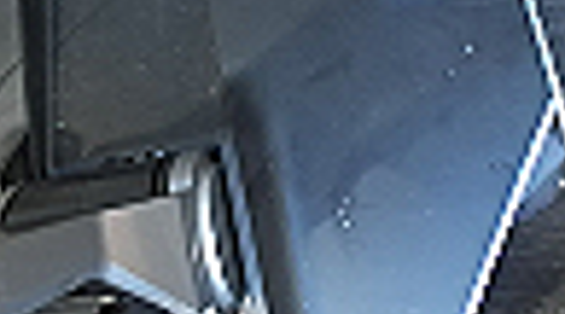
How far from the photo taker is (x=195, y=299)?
12.87 inches

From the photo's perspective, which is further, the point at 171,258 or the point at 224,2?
the point at 224,2

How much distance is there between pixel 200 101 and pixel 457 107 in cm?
20.0

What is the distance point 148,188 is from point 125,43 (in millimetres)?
187

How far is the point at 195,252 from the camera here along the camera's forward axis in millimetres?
334

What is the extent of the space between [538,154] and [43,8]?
0.449 meters

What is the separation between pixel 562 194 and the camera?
42.7 cm

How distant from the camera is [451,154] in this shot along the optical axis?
0.386 m

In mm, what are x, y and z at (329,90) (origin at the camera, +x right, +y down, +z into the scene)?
(35, -53, 406)

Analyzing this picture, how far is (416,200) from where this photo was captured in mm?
388

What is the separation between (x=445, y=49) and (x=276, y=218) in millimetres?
177

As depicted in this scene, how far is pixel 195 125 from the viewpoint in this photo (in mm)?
435

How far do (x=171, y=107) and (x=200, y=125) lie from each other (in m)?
0.034

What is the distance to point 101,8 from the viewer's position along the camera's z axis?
18.36 inches

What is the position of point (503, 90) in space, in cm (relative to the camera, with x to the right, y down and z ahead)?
(15.2, -4.8, 38.4)

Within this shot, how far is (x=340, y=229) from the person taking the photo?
0.395 metres

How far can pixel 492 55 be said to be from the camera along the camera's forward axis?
38.8cm

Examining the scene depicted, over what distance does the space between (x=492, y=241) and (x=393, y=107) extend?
0.371ft

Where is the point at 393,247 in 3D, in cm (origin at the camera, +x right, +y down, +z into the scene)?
(7.7, 6.4, 38.8)

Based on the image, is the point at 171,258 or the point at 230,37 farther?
the point at 230,37
